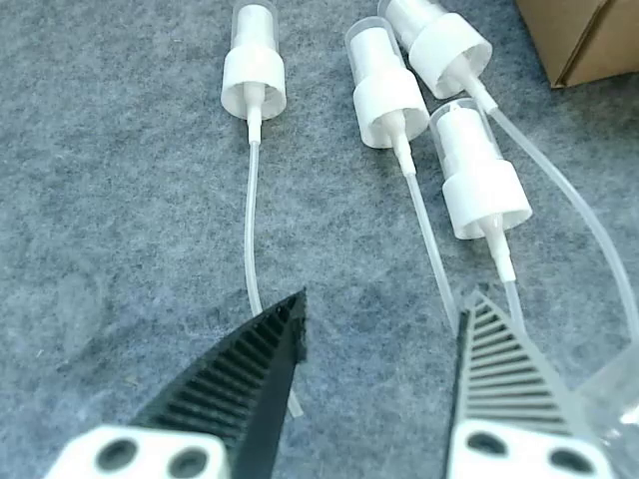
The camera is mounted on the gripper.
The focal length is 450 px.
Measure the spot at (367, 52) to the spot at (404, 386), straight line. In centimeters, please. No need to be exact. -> approximately 11 centimeters
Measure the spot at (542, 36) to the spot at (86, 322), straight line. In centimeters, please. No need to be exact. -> approximately 19 centimeters
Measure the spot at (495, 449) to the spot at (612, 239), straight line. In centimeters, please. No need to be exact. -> approximately 10 centimeters
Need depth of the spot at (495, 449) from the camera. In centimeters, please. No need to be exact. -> approximately 7 centimeters
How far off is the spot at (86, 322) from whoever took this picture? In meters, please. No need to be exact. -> approximately 0.16 meters
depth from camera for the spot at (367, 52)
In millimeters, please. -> approximately 160 millimeters
